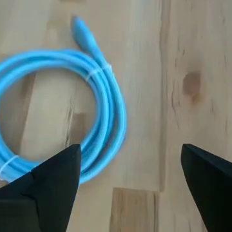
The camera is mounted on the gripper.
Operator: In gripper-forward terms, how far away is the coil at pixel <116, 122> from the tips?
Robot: 75mm from the fingertips.
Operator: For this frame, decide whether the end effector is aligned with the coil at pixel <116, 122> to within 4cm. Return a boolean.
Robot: True
